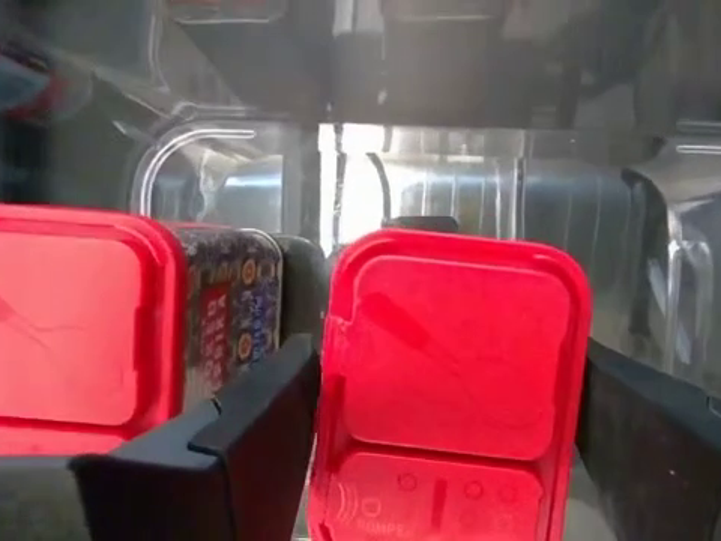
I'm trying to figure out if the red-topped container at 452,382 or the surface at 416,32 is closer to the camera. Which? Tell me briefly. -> Should be the red-topped container at 452,382.
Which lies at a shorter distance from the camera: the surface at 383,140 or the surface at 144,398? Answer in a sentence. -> The surface at 144,398 is nearer.
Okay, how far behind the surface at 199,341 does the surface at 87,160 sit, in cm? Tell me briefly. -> About 7.3 centimeters.
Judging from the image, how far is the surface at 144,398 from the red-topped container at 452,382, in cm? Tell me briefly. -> About 5.5 centimeters apart.
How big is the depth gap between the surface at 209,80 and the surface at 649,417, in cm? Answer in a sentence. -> The surface at 209,80 is 10.4 centimeters farther back.
